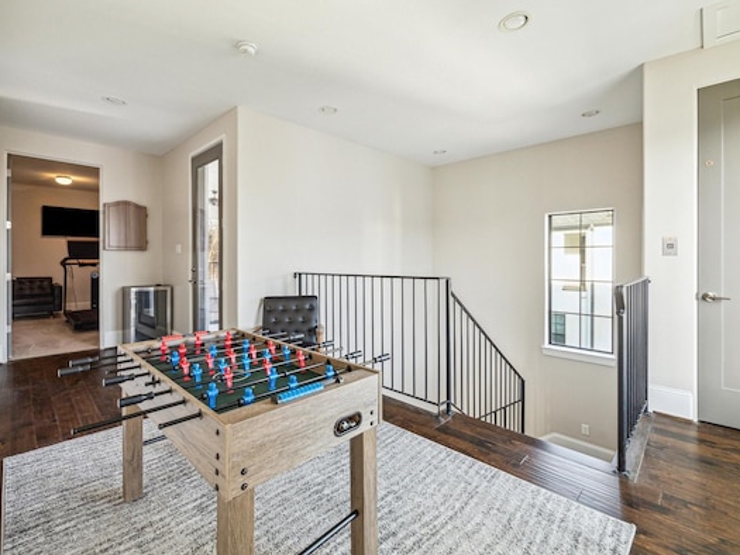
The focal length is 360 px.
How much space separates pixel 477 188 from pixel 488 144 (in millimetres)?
726

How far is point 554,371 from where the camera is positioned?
4604mm

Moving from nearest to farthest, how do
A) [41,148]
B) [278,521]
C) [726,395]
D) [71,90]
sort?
[278,521] → [726,395] → [71,90] → [41,148]

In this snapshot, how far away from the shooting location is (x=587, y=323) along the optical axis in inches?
177

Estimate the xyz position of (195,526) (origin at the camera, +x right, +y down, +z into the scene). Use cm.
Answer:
(-81, 115, 167)

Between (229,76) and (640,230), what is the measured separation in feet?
14.2

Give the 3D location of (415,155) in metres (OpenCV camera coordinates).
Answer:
(0.64, -1.76, 5.24)

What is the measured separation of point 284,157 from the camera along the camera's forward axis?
3.88 metres

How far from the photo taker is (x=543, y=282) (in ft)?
15.3

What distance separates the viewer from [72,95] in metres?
3.20

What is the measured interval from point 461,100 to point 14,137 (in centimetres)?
503

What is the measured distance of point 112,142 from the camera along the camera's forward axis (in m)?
4.55

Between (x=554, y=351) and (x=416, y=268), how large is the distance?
6.98 ft

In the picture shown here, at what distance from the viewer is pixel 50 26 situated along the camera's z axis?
2251 millimetres

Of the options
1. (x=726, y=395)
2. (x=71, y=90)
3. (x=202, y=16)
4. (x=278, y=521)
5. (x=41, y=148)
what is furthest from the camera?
(x=41, y=148)

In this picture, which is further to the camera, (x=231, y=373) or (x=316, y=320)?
(x=316, y=320)

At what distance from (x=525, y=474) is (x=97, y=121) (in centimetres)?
507

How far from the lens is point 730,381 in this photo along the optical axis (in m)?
2.58

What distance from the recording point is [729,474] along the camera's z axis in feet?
6.86

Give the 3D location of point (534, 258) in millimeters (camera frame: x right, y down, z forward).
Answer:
(2100, -250, 4762)

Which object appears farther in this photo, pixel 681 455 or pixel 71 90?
pixel 71 90

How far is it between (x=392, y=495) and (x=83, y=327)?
20.4ft

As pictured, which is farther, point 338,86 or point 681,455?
point 338,86
